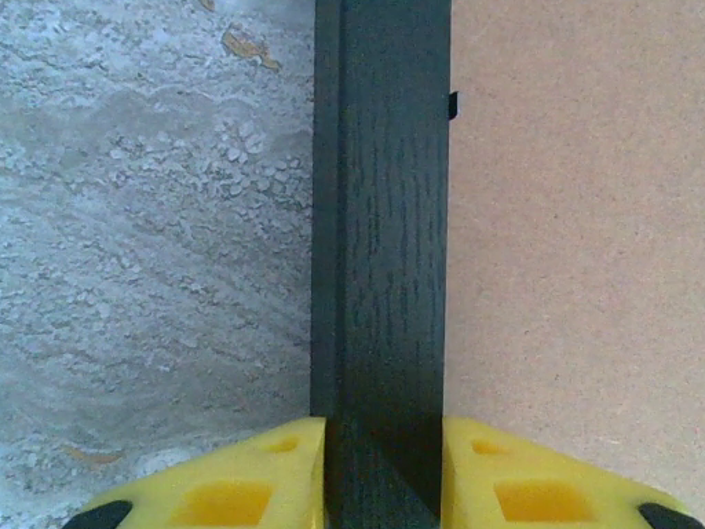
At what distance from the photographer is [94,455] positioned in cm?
9.9

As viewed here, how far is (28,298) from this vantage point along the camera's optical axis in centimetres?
9.5

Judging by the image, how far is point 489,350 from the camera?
0.383 feet

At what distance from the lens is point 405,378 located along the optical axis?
0.09 metres

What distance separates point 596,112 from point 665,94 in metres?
0.02

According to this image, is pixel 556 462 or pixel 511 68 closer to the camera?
pixel 556 462

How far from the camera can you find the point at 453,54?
0.11 metres

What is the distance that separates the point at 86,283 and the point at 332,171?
4.8 cm

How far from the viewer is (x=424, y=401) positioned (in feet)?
0.30

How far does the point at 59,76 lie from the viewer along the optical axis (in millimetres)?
94

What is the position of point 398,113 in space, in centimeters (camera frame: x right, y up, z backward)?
(0.8, 2.5, -8.8)

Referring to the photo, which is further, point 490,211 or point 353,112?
point 490,211

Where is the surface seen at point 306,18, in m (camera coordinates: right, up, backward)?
(-0.009, 0.047, -0.102)

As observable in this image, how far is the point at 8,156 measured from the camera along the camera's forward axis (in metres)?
0.09

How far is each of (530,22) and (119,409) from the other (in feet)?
0.37

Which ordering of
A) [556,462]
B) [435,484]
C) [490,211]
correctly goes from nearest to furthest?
[556,462] < [435,484] < [490,211]

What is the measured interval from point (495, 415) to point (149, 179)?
86 mm

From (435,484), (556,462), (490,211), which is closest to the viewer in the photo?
(556,462)

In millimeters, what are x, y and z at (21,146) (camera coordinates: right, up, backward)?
(-56, 20, -93)

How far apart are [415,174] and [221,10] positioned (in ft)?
0.16

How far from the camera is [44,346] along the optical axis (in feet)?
0.32

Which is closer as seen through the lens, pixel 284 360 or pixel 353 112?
pixel 353 112

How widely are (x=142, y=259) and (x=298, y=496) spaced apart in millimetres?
53
